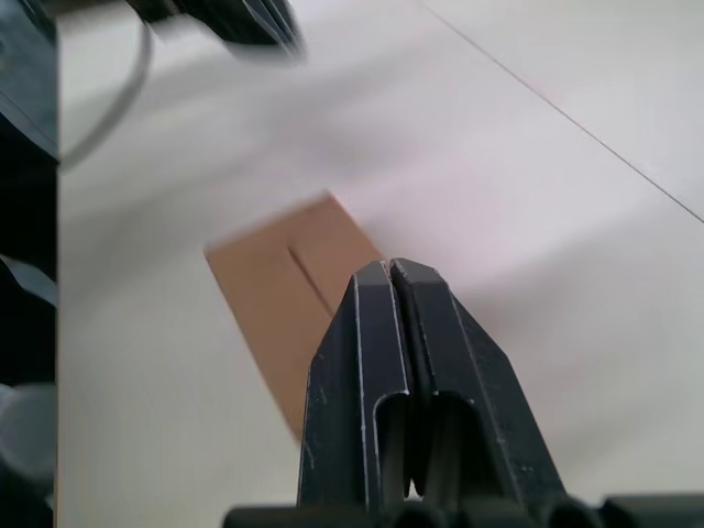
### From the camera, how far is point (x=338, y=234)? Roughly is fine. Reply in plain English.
Its depth is about 8 in.

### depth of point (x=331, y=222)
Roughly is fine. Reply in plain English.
Maybe 8 in.

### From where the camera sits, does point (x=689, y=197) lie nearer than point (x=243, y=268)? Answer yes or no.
no

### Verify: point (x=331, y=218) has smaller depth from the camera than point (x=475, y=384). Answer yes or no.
no

